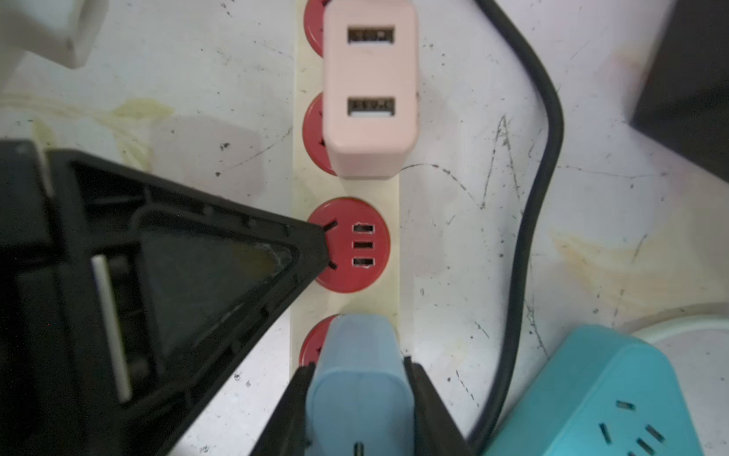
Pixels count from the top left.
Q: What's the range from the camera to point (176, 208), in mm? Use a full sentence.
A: The depth of point (176, 208) is 75 millimetres.
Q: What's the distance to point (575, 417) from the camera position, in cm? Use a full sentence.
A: From the lens, point (575, 417) is about 13.0 centimetres away.
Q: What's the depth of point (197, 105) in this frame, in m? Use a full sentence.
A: In camera coordinates, point (197, 105) has a depth of 0.144 metres.
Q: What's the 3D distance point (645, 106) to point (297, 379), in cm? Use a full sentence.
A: From point (645, 106) to point (297, 379) it is 21.2 centimetres.
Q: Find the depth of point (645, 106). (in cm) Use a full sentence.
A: The range from the camera to point (645, 106) is 16.1 centimetres.
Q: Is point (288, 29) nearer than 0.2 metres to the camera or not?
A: Yes.
